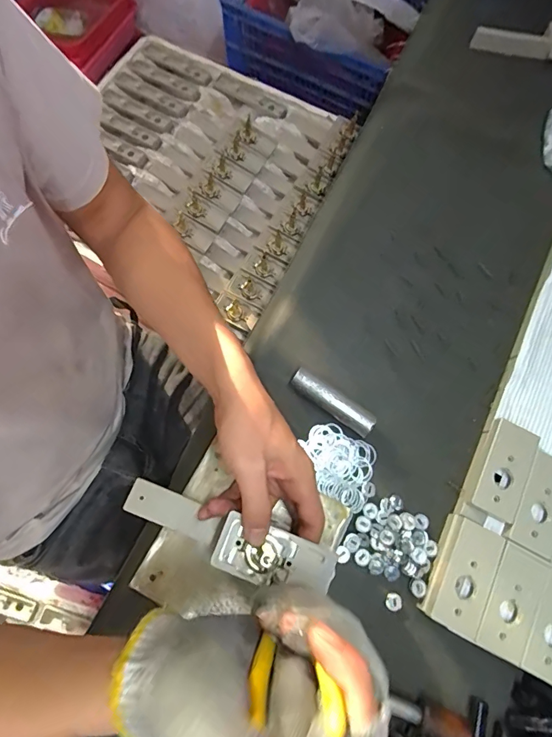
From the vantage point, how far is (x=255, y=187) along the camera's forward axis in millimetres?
796

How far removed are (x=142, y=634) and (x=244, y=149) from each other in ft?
2.596

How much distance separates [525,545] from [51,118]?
534 mm

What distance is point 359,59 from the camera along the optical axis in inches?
36.30

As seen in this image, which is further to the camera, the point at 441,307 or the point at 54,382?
the point at 441,307

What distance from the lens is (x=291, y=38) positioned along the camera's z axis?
0.906m

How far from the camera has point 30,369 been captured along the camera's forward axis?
0.343 metres

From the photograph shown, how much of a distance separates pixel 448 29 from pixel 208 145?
477 mm

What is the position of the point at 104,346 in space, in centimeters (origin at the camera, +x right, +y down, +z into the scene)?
(-20.1, -2.5, 48.7)

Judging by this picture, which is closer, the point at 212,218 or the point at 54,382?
the point at 54,382

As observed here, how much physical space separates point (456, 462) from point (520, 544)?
0.090 m

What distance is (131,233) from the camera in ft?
1.332

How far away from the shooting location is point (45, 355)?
1.198 feet

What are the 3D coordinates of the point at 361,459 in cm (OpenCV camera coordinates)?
(8.7, 9.3, 42.6)

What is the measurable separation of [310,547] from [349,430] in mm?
136

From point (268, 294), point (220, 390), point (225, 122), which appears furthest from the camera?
point (225, 122)

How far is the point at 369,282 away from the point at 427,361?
114 millimetres

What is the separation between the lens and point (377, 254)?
19.73 inches

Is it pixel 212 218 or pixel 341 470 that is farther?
pixel 212 218

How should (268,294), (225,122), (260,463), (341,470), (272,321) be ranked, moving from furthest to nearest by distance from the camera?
(225,122) → (268,294) → (272,321) → (341,470) → (260,463)

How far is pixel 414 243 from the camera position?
0.500 meters

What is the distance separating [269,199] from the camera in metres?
0.797

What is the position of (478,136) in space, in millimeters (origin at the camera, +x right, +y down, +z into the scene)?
(262, -300, 543)
